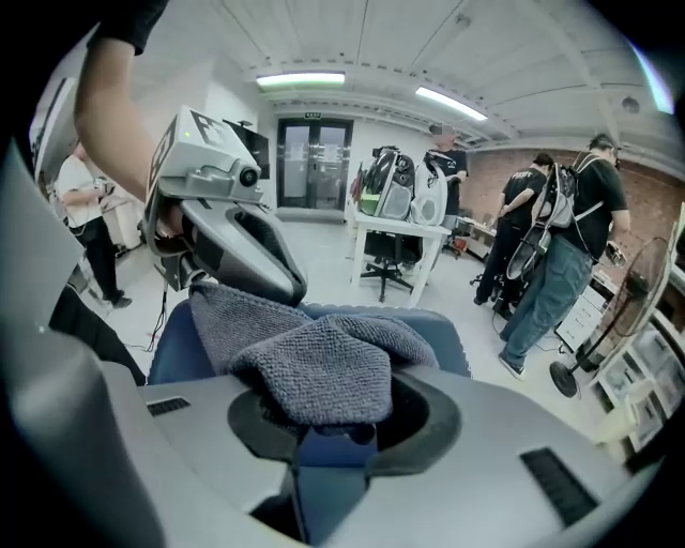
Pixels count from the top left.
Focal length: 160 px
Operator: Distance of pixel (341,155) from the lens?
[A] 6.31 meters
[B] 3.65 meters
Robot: B
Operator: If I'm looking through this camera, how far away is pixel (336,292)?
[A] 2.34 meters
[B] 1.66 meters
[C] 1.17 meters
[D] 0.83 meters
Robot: B
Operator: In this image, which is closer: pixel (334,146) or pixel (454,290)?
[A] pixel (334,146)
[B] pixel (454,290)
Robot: B
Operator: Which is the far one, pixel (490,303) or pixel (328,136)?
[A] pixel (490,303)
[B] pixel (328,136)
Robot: B
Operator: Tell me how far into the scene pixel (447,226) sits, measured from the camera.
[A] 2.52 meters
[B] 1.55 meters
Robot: B
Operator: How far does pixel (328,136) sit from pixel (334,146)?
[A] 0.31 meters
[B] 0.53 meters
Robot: A
